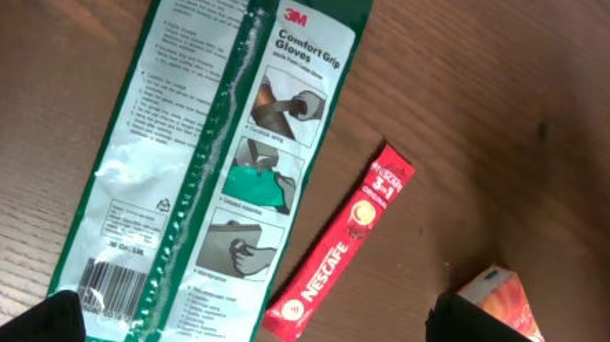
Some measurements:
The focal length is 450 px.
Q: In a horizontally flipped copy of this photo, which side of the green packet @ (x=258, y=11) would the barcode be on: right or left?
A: right
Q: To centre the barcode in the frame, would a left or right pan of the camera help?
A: left
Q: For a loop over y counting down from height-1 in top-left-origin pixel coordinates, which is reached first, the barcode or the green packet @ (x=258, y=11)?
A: the barcode
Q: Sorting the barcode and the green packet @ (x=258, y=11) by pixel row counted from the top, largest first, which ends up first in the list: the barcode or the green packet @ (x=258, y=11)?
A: the barcode
